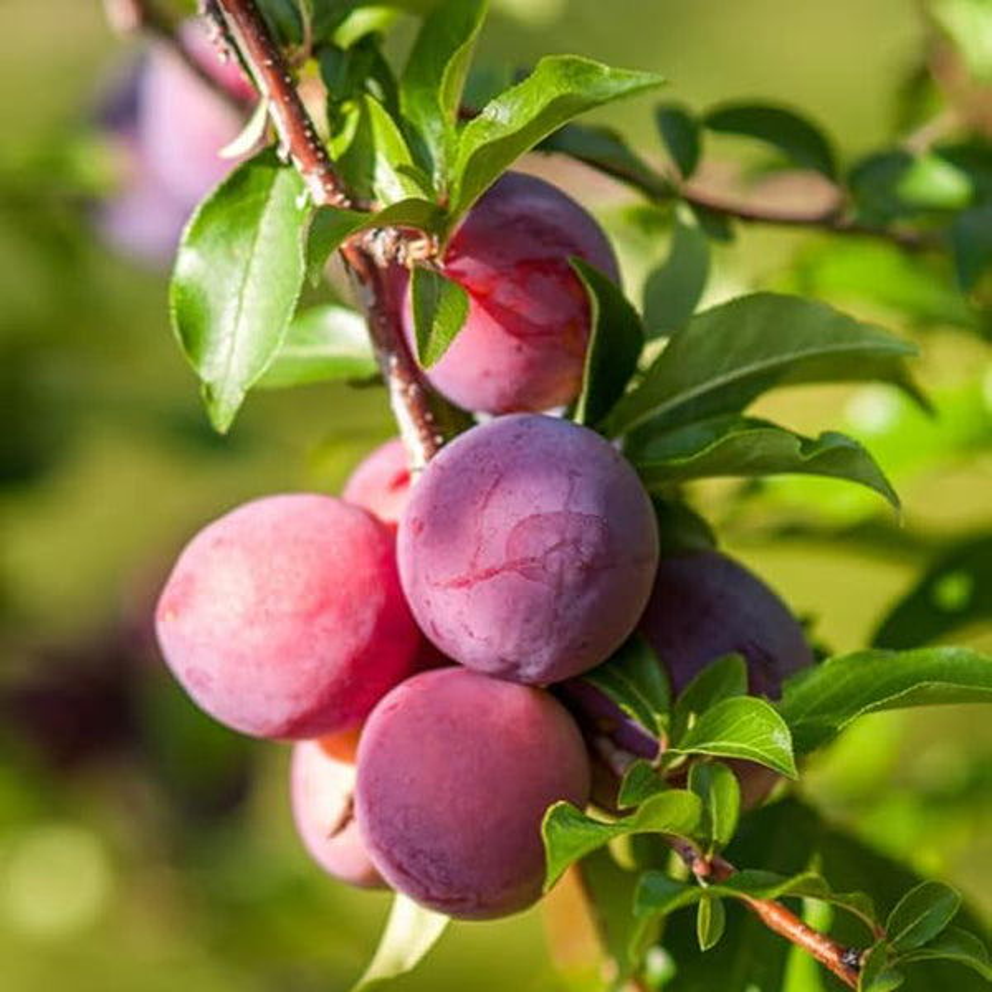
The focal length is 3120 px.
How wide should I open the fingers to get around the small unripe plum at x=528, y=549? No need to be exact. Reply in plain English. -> I'd estimate 4 cm.
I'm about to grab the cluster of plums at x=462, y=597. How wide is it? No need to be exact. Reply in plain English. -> Around 11 cm across.
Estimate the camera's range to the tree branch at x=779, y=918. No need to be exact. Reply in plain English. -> The camera is 47 cm from the tree branch at x=779, y=918.
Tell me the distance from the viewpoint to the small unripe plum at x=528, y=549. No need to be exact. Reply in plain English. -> It's roughly 49 cm from the lens.
